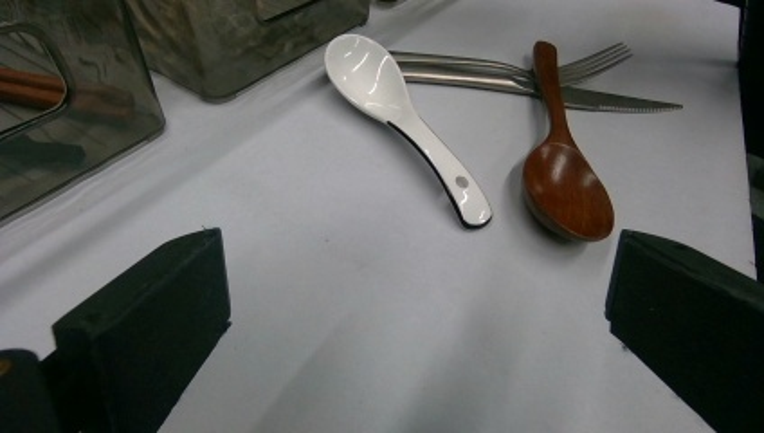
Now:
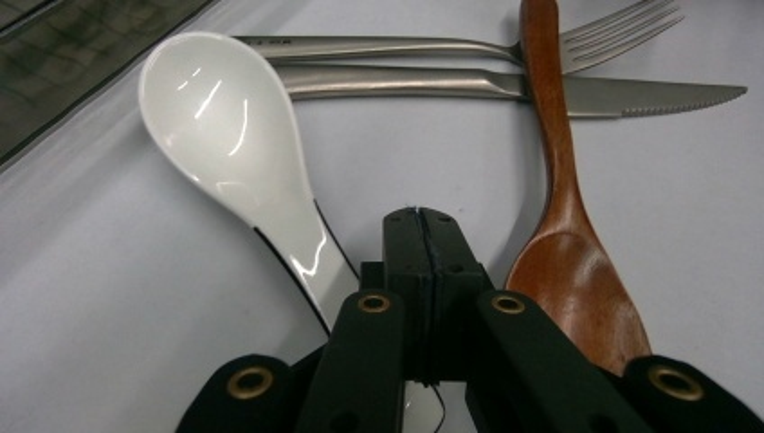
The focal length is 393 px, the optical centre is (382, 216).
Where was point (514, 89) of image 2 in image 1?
[529, 88]
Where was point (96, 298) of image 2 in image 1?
[296, 149]
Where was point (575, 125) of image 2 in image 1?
[567, 109]
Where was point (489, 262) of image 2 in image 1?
[514, 164]
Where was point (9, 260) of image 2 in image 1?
[250, 129]
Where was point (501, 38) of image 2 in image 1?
[522, 65]
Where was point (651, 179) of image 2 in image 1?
[616, 141]
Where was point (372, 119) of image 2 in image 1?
[443, 95]
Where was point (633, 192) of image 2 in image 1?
[604, 145]
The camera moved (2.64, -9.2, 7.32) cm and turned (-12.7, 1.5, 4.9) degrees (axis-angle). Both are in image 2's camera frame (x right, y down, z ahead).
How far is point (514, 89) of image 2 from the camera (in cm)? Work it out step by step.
Match in image 1: (529, 88)
Lens distortion: small
Without the rotation = (529, 88) rotated by (12.7, -1.5, -4.9) degrees = (516, -29)
Shift in y = -29 - 89 = -118 px
Pixels from centre = -29 - 216 = -245 px
Depth = (focal length · move down - pixels from centre · move ahead) / shift = (393 · (-9.2) - (-245) · 7.32) / (-118) = (-3615.6 - (-1793.4)) / (-118) = -1822.2 / (-118) = 15.4 cm
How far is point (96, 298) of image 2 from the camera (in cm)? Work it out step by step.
Match in image 1: (296, 149)
Lens distortion: small
Without the rotation = (296, 149) rotated by (12.7, -1.5, -4.9) degrees = (270, 62)
Shift in y = 62 - 298 = -236 px
Pixels from centre = 62 - 216 = -154 px
Depth = (focal length · move down - pixels from centre · move ahead) / shift = (393 · (-9.2) - (-154) · 7.32) / (-236) = (-3615.6 - (-1127.28)) / (-236) = -2488.32 / (-236) = 10.5 cm
